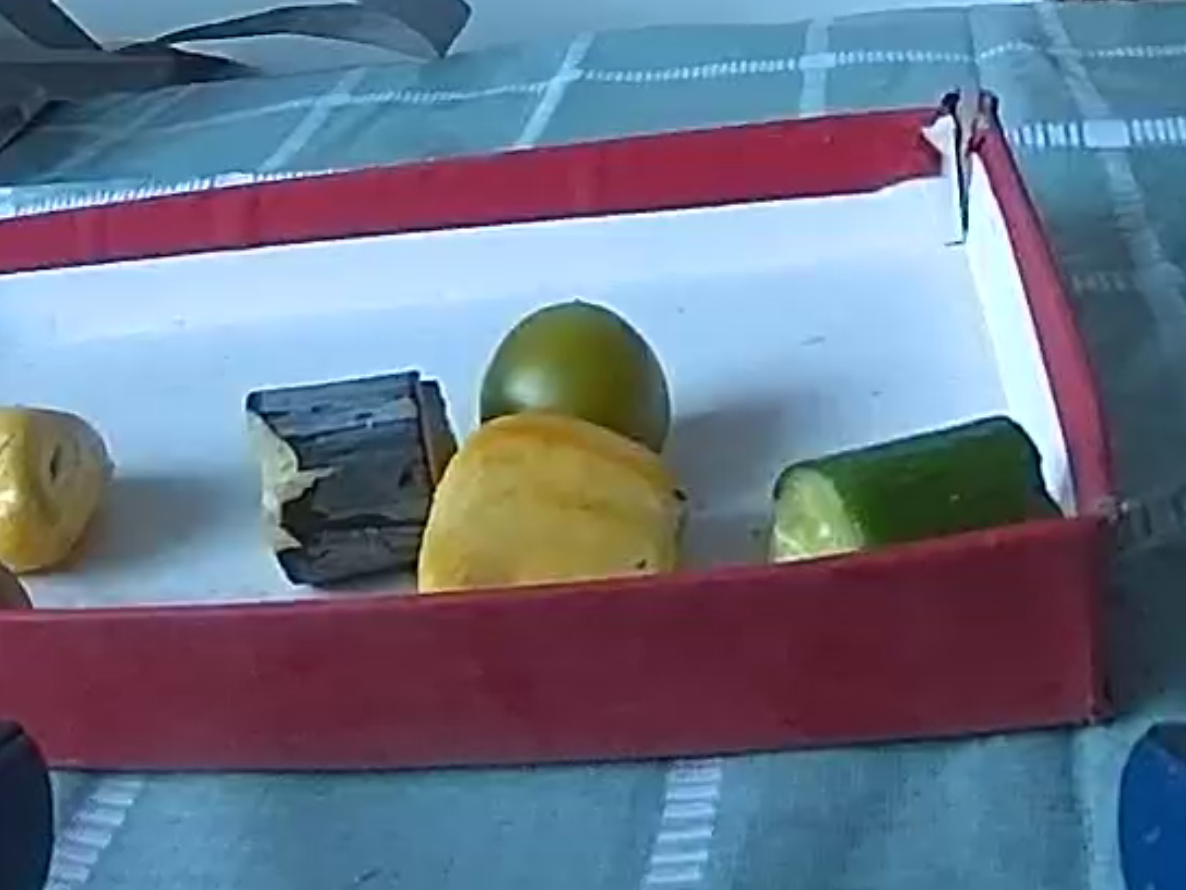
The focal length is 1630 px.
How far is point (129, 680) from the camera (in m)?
0.23
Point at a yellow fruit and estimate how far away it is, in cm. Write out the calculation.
Pixel: (538, 501)
Edge pixels: (431, 506), (677, 486)
Size in pixels = √((677 − 431)² + (506 − 486)²) = 247 px
Actual size ≈ 4.0 cm
Distance = focal length × actual size / size in pixels = 1630 × 4.0 / 247 = 26.4 cm
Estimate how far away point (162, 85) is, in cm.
68.8
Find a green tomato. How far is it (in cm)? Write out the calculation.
Pixel: (575, 355)
Edge pixels: (497, 352), (666, 385)
Size in pixels = √((666 − 497)² + (385 − 352)²) = 172 px
Actual size ≈ 3.1 cm
Distance = focal length × actual size / size in pixels = 1630 × 3.1 / 172 = 29.4 cm
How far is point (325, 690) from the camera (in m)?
0.23
